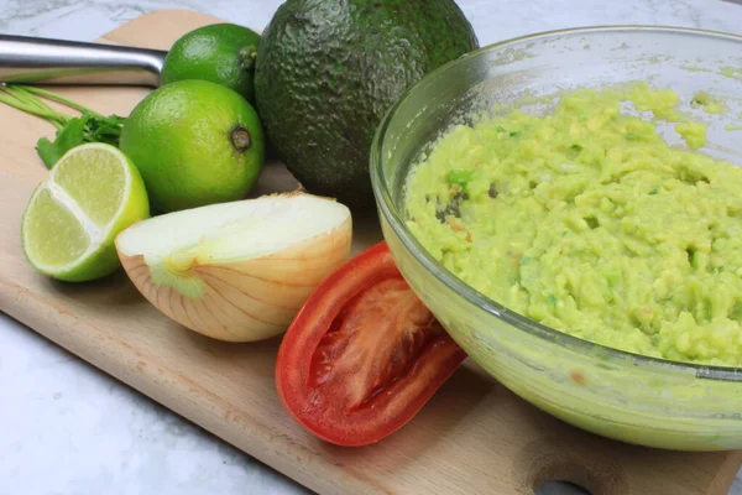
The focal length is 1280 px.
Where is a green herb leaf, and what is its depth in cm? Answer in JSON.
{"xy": [81, 135], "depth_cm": 50.1}
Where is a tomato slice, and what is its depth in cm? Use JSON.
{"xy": [362, 353], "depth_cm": 39.9}
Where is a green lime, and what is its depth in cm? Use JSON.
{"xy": [194, 145], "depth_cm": 45.8}
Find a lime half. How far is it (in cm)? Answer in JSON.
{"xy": [83, 213], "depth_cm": 44.4}
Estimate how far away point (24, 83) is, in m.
0.555
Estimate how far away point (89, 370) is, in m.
0.440
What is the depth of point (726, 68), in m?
0.455
